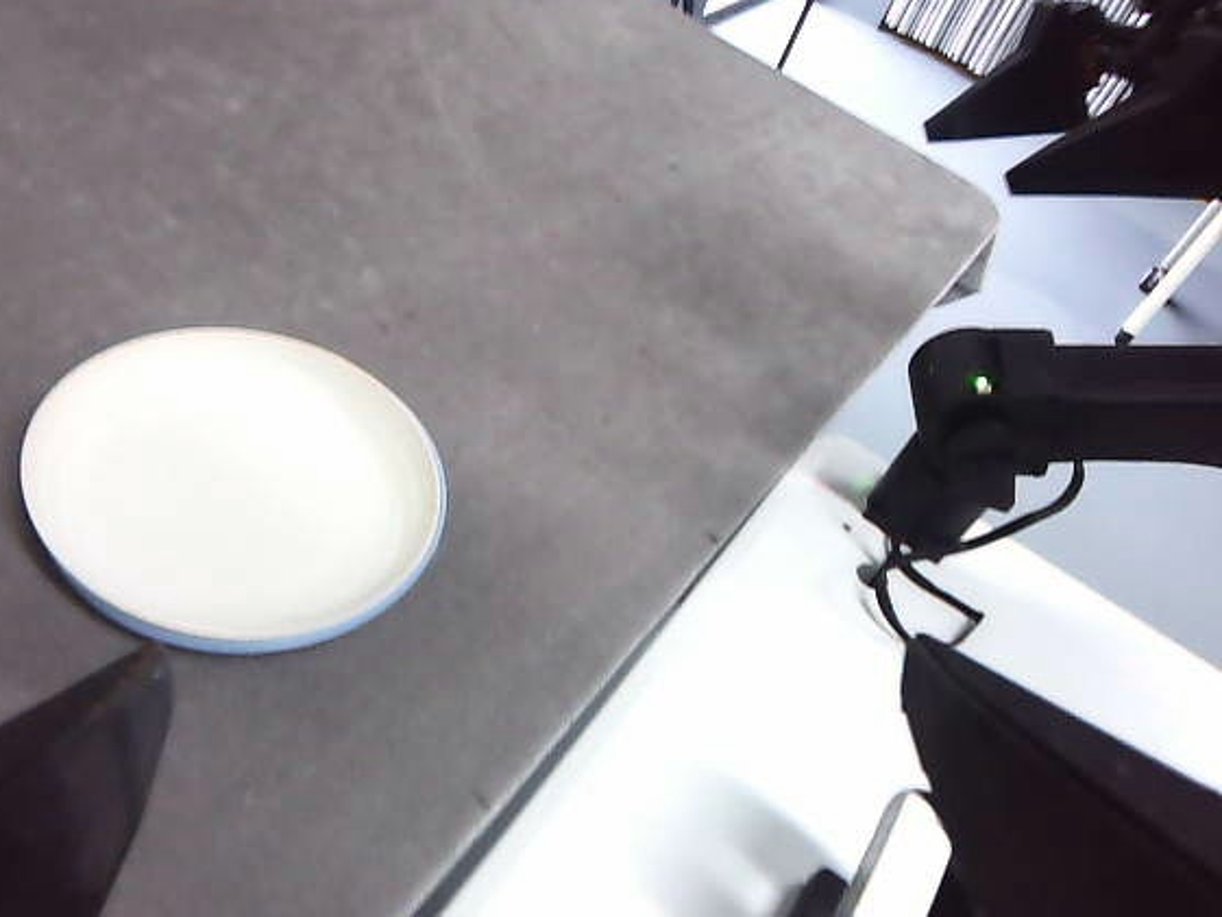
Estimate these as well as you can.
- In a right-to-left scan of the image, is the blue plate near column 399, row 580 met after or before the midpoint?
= after
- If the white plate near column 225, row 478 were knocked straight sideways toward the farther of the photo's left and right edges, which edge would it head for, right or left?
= right
